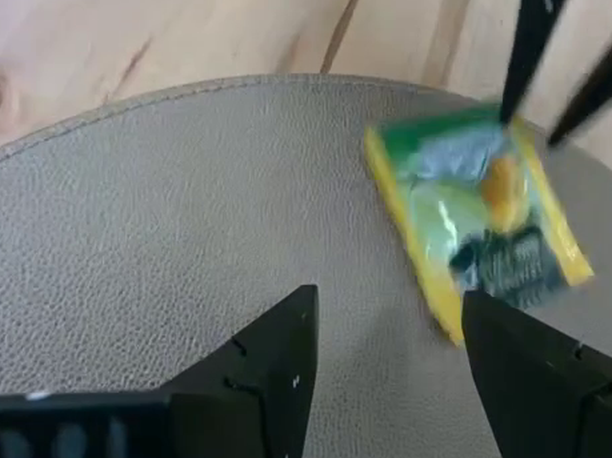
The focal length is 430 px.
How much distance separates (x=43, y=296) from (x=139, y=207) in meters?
0.032

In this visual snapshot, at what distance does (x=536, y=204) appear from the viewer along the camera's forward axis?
0.491 ft

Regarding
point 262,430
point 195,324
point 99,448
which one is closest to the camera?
point 99,448

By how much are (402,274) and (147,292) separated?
76 millimetres

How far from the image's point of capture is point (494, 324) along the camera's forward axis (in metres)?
0.084

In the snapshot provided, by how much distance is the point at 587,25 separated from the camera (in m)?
0.188

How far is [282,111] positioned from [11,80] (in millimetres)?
77

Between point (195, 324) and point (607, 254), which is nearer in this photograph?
point (195, 324)

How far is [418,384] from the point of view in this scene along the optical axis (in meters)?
0.130

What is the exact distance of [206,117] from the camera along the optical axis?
5.42 inches

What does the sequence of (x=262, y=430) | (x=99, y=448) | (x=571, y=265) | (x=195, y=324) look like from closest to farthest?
(x=99, y=448) < (x=262, y=430) < (x=195, y=324) < (x=571, y=265)

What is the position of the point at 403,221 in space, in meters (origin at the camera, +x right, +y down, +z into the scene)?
(0.033, -0.002, 0.141)

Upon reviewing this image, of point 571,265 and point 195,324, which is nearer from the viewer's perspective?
point 195,324

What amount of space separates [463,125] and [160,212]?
0.106 m

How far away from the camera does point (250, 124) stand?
140 mm

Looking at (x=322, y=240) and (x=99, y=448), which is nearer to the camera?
(x=99, y=448)

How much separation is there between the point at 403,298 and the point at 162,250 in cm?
7.4

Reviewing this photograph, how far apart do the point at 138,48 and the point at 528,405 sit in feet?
0.478

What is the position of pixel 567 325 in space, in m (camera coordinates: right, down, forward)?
(0.095, 0.035, 0.145)

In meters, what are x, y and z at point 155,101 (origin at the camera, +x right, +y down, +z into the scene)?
(-0.045, -0.039, 0.137)

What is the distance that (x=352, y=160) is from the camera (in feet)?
0.478

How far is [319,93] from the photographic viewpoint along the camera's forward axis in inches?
5.85

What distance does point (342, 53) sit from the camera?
15.7 centimetres
